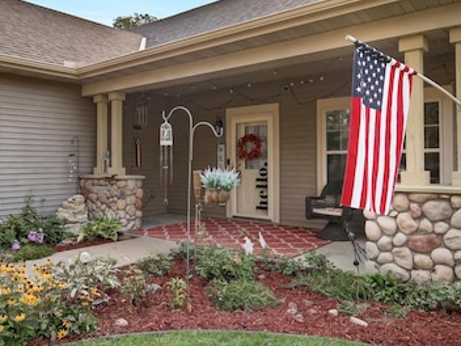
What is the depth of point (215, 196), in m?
3.802
